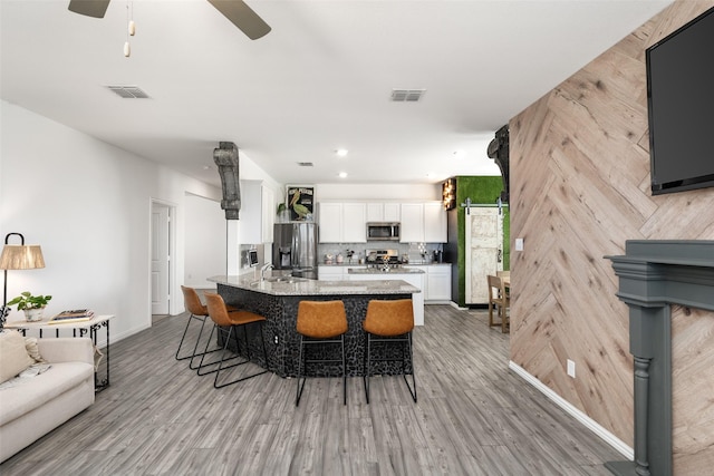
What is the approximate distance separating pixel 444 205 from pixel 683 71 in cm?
603

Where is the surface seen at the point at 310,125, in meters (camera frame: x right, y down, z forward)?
(-0.52, -1.27, 4.04)

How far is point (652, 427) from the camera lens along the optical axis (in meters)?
2.10

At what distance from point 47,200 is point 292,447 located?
12.1 ft

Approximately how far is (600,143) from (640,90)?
408 mm

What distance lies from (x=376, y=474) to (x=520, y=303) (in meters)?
2.38

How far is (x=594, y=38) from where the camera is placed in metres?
2.35

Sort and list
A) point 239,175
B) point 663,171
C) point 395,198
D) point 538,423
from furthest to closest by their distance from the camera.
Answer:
point 395,198
point 239,175
point 538,423
point 663,171

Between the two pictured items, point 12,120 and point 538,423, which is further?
point 12,120

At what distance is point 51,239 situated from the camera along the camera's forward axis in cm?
390

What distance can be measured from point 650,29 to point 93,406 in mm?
4989

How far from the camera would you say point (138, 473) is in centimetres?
222

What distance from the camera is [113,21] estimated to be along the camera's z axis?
215cm

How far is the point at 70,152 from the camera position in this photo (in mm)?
4148

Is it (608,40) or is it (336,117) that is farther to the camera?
(336,117)

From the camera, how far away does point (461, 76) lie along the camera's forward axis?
9.39 feet

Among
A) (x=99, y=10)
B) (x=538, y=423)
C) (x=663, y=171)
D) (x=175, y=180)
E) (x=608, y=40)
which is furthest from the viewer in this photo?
(x=175, y=180)

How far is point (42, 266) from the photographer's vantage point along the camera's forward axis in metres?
3.33

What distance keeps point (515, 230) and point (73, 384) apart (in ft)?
14.0

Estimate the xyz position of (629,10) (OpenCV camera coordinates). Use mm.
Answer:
(1596, -1331, 2086)

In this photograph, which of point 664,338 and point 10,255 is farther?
point 10,255

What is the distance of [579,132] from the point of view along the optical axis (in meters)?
2.78

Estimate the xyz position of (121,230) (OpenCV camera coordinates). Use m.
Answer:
(-3.38, -0.11, 5.11)
